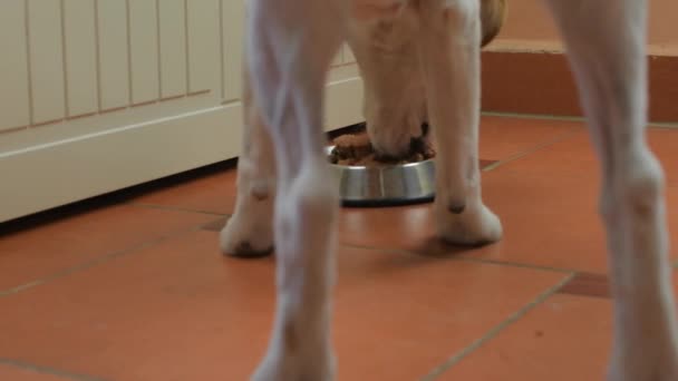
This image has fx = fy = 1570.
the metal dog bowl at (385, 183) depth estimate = 2.14 m.
